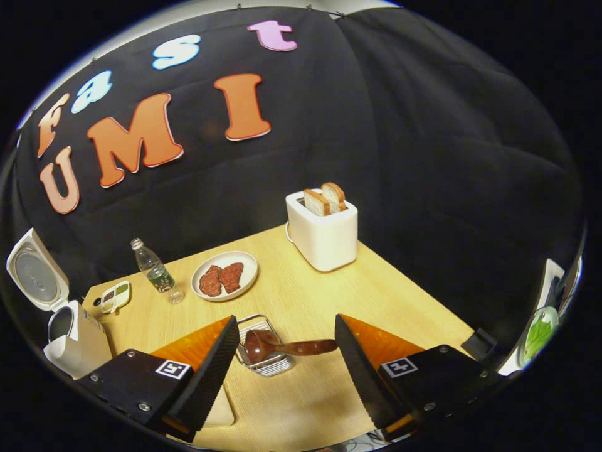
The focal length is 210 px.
Does the bench at [321, 295] lie beyond 60 centimetres of the camera?
=> no
Would you say the spot at pixel [441, 307] is behind the spot at pixel [389, 145], depth-wise, from the camera's view?
=> no
Say how far the spot at pixel [184, 312] is from the bench at [321, 295]. Give it in cm.
=> 34.0
How far does the camera sit from the spot at pixel [372, 336]? Give it in cm.
=> 10.4
Compute the norm of the vector from the spot at pixel [441, 307] to the spot at pixel [389, 145]. Give it in cm.
=> 68.9
quick check: the spot at pixel [184, 312] or the spot at pixel [283, 94] closer to cam?
=> spot at pixel [184, 312]
Tell me the distance between the spot at pixel [154, 174] and the spot at pixel [283, 94]. Give it in cm.
=> 54.7
